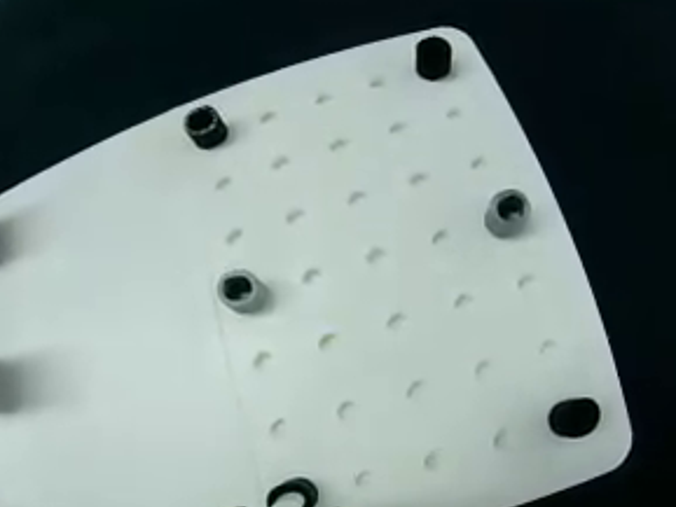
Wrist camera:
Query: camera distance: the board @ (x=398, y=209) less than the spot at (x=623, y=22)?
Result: Yes
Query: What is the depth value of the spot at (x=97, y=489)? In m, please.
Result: 0.132 m
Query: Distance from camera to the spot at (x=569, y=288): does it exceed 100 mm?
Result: Yes
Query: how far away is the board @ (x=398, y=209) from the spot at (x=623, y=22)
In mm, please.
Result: 143 mm
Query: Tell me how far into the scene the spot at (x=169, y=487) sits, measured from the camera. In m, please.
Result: 0.131 m
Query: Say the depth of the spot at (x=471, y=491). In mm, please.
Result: 122 mm
